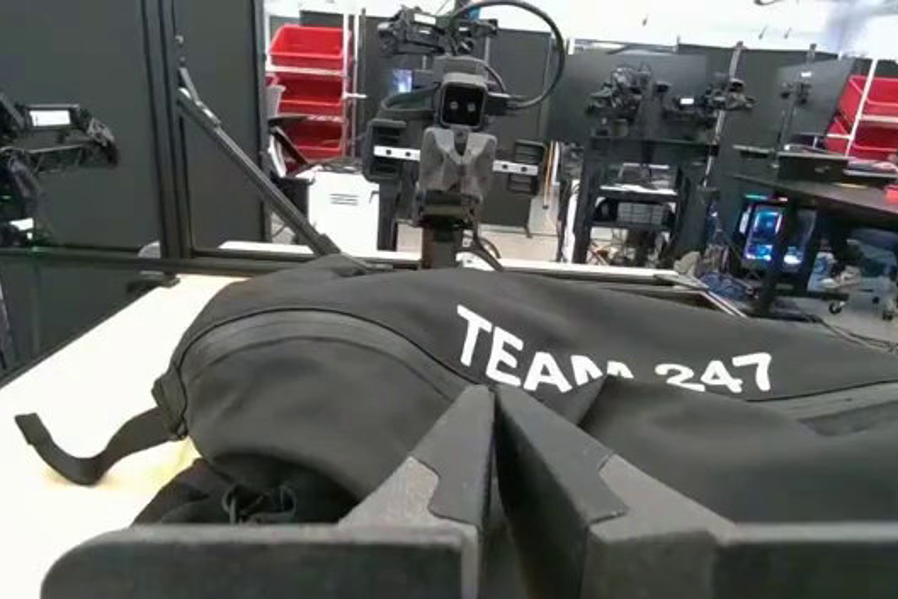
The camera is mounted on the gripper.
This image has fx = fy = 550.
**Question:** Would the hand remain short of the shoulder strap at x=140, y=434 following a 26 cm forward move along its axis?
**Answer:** No.

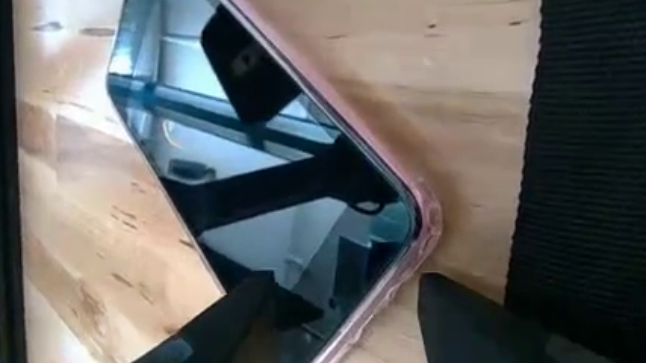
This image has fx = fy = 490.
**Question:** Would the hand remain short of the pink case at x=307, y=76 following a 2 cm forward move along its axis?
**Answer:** Yes.

